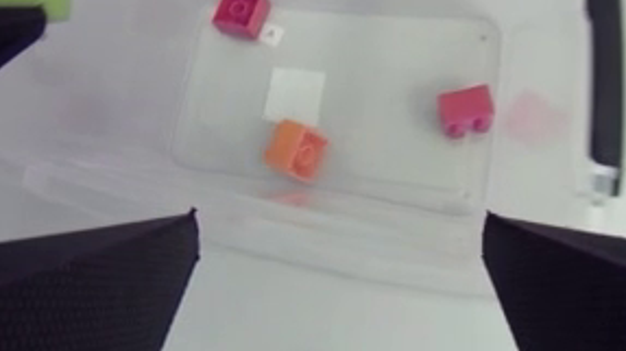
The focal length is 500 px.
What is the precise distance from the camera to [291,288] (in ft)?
1.087

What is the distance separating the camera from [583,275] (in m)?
0.068

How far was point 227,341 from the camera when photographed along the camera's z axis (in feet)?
1.115

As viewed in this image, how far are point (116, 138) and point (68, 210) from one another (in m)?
0.126

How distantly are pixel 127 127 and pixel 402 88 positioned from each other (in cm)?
18.9

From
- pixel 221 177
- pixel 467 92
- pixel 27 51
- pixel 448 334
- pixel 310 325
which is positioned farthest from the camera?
pixel 221 177

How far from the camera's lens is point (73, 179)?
18.2cm

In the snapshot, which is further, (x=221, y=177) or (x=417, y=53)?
(x=221, y=177)

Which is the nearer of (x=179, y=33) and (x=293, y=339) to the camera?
(x=293, y=339)

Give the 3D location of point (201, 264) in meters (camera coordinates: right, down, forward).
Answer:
(-0.081, 0.066, 0.352)

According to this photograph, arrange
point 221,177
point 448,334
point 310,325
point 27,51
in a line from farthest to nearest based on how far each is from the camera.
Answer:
1. point 221,177
2. point 310,325
3. point 448,334
4. point 27,51

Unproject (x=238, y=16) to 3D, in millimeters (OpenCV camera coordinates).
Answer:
(-55, -113, 342)

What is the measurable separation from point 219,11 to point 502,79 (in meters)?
0.208

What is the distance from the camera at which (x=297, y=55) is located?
350 millimetres

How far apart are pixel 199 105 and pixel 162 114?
30mm

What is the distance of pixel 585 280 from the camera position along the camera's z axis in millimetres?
67

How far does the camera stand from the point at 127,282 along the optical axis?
3.04 inches

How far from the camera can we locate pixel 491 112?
0.274m

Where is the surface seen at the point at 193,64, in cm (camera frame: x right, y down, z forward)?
(-9.5, -8.5, 37.5)

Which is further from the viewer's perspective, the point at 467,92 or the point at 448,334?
the point at 448,334

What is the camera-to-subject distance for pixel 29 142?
243 mm

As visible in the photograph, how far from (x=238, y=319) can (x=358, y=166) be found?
0.137 m

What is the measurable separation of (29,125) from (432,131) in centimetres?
24.8
